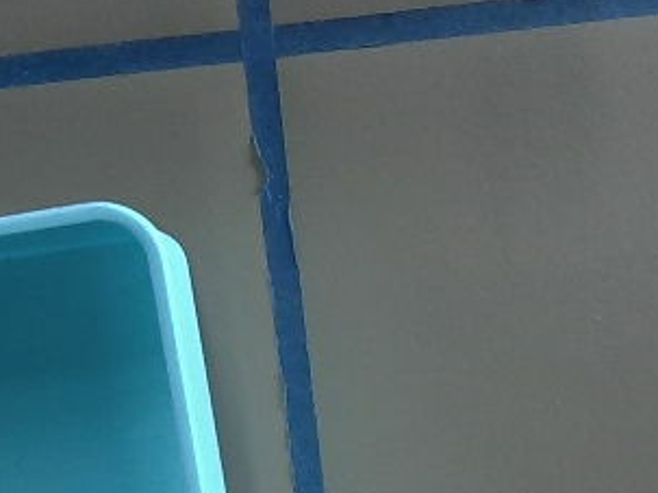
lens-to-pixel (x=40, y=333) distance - 327 mm
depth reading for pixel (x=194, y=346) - 329 mm
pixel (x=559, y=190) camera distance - 331 mm
